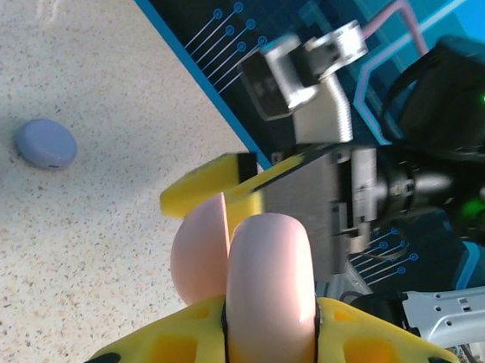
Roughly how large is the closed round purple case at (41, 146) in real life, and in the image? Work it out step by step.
Physical size ≈ 4.6 cm
Opposite edges: (27, 162), (62, 126)
Size in pixels = √((62 - 27)² + (162 - 126)²) = 50 px
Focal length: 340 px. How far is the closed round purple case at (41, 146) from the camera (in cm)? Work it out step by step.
Depth = focal length × physical size / size in pixels = 340 × 4.6 / 50 = 31.3 cm
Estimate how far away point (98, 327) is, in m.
0.274
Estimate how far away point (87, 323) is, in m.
0.269
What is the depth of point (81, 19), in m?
0.455
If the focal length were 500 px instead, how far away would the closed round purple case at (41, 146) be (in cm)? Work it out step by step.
Depth = focal length × physical size / size in pixels = 500 × 4.6 / 50 = 46.0 cm
